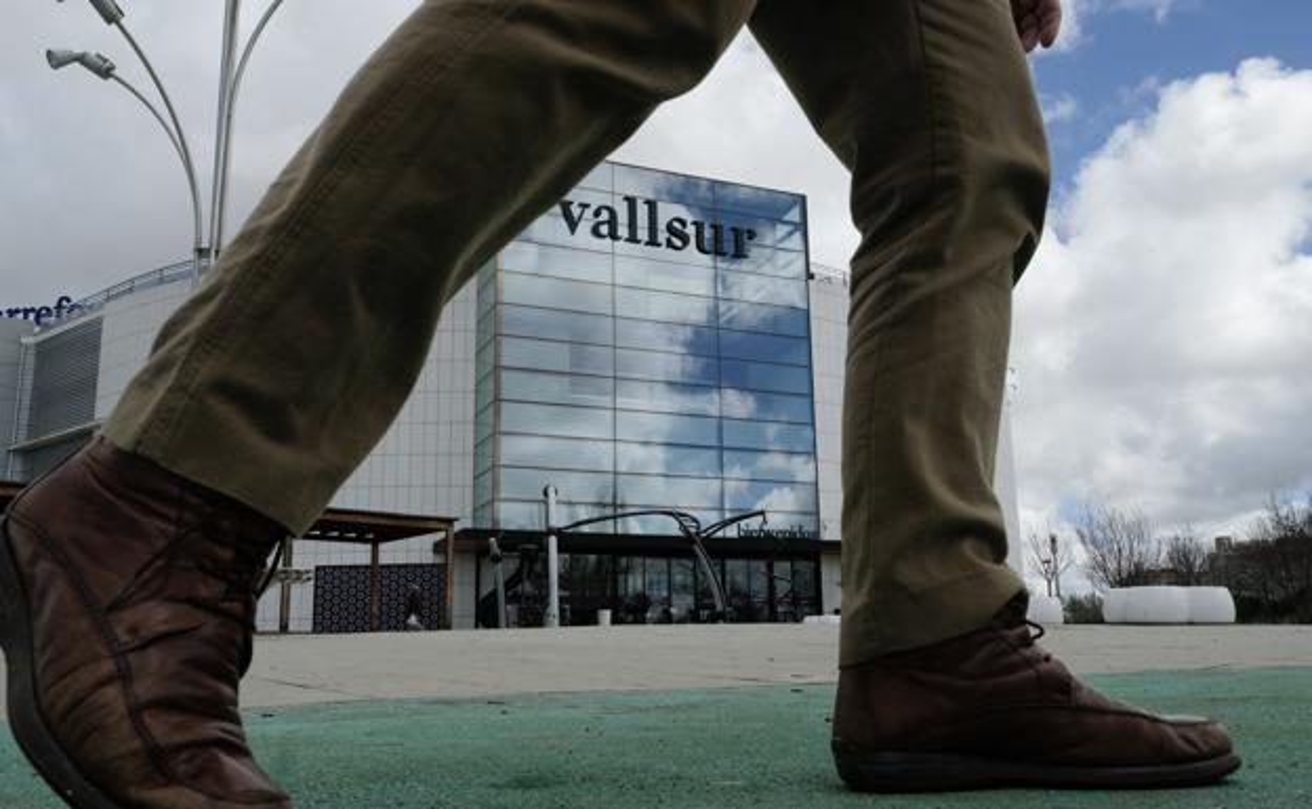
Distance from the brown leather boot at pixel column 1006, row 723 to the boot sole at pixel column 1006, row 774, in meters?

The boot sole at pixel column 1006, row 774 and the brown leather boot at pixel column 1006, row 723 sit about 0.04 m from each other.

Please estimate the real-world length of the boot sole at pixel column 1006, row 774, taking its longest visible dimension. I need it in meters.

The object referred to as the boot sole at pixel column 1006, row 774 is roughly 0.28 m long.

What's the span of the brown leather boot at pixel column 1006, row 723 along its longest direction, in meters?

The estimate for the length of the brown leather boot at pixel column 1006, row 723 is 0.29 m.

